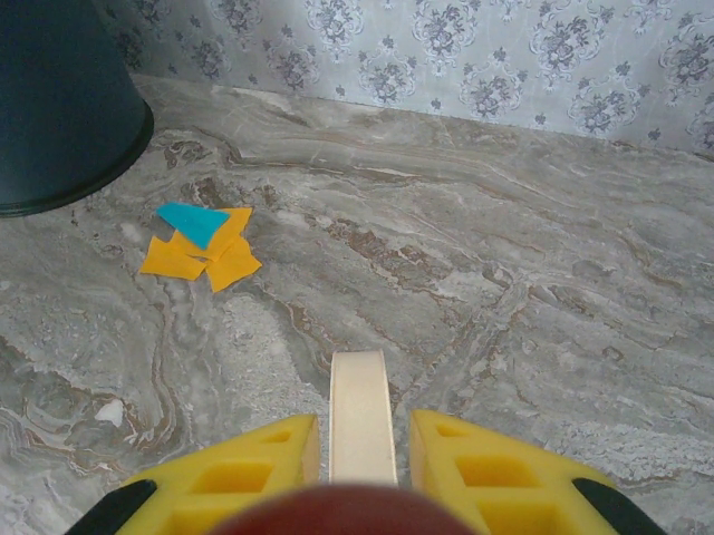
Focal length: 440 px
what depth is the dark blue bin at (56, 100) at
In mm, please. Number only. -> 393
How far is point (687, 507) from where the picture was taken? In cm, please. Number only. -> 26.7
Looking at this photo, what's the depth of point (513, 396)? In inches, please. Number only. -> 12.3
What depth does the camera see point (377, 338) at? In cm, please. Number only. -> 34.4
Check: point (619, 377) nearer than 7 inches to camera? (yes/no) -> No.
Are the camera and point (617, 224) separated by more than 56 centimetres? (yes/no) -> No.
